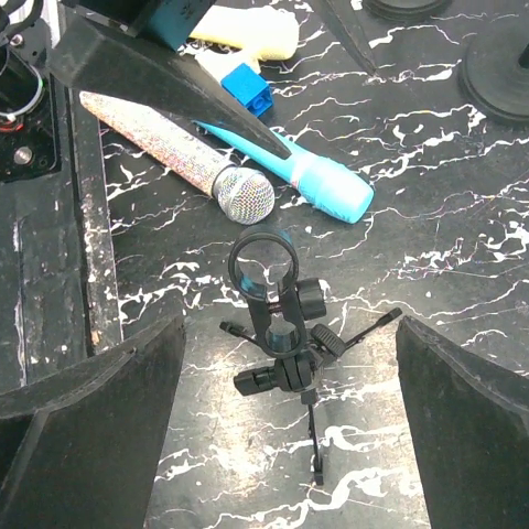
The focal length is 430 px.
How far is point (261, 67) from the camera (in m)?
0.461
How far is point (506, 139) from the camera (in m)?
0.417
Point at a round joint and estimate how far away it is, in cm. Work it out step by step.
Pixel: (310, 292)
Opposite edges: (306, 279), (316, 317)
Size in pixels = sqrt((316 - 306)**2 + (317 - 279)**2) = 39 px
True size ~ 1.7 cm
Depth = focal length * true size / size in pixels = 430 * 1.7 / 39 = 18.7 cm
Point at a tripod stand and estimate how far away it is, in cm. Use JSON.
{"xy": [303, 352], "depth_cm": 19.1}
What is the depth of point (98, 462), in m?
0.084
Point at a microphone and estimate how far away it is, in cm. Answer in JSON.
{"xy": [241, 190], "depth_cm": 37.8}
